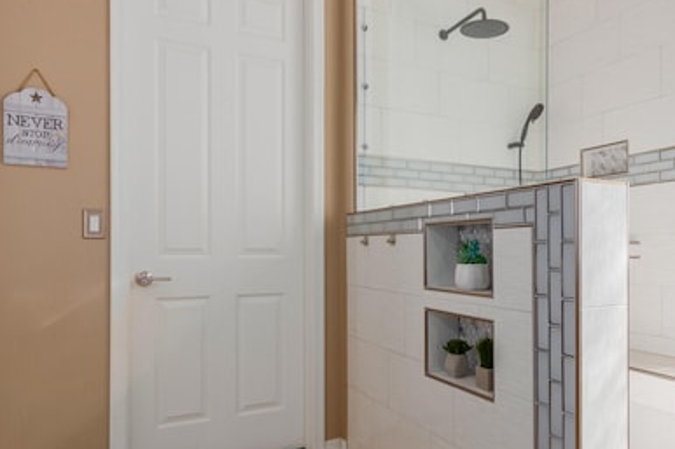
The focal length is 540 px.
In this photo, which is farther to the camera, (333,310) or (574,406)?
(333,310)

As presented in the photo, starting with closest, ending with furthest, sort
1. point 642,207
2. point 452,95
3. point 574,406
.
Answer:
point 574,406 < point 452,95 < point 642,207

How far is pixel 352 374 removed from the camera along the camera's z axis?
8.27 feet

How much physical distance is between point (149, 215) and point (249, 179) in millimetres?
446

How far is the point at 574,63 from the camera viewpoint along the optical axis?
2920 millimetres

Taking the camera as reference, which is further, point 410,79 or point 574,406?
point 410,79

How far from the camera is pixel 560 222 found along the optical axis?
4.21 feet

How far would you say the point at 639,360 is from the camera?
2.25 meters

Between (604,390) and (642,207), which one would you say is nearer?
(604,390)

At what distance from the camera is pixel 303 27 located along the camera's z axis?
2.71 meters

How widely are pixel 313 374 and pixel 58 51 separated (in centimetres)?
167

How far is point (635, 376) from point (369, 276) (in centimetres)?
122

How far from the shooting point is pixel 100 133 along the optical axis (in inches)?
90.8

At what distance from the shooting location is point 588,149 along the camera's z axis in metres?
2.78

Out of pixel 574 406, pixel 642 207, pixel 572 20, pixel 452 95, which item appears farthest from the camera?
pixel 572 20

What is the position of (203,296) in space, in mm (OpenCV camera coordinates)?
(-568, 319, 2486)

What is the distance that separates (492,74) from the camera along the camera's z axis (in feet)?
6.30

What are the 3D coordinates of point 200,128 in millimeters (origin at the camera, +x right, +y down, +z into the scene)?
(-578, -414, 2514)

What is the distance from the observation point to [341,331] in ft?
8.61

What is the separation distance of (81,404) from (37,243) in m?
0.63

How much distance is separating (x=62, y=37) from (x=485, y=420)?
6.79 feet

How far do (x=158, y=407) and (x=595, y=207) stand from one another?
1958 millimetres

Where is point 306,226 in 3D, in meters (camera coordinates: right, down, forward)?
(-0.13, 0.01, 2.63)
